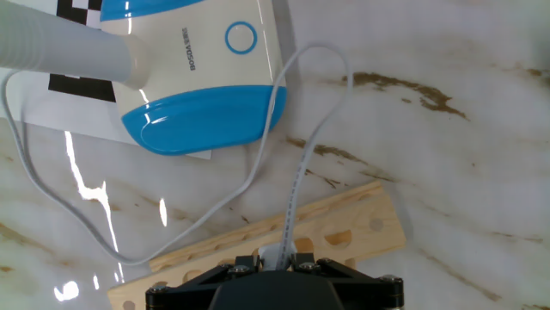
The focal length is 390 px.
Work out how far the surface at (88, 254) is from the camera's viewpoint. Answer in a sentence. Relative to the camera, the surface at (88, 254) sits at a depth of 41.5 cm.
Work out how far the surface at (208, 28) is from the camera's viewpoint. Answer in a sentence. Relative to the camera, the surface at (208, 28) sits at a depth of 33.5 cm.
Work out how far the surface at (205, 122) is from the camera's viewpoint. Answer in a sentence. Relative to the camera, the surface at (205, 122) sits at a depth of 34.2 cm.
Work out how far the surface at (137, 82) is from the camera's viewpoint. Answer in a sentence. Relative to the camera, the surface at (137, 82) sits at a depth of 34.0 cm.
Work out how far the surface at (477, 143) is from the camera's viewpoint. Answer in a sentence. Relative to the camera, the surface at (477, 143) sits at a depth of 34.0 cm.
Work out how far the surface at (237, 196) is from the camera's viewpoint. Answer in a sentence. Relative to the camera, the surface at (237, 196) sits at a depth of 38.0 cm.
